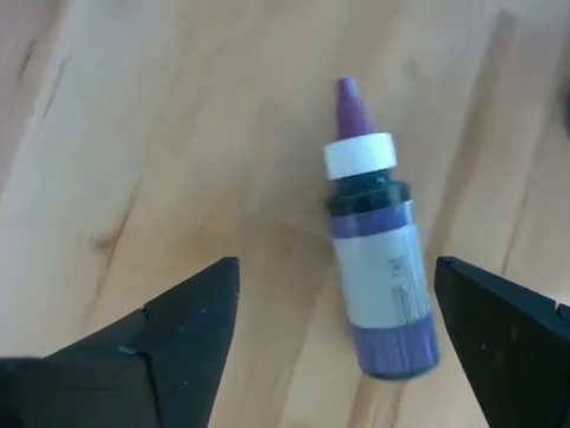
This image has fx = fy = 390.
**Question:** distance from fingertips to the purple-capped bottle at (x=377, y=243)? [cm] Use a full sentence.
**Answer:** The distance from the fingertips to the purple-capped bottle at (x=377, y=243) is 4 cm.

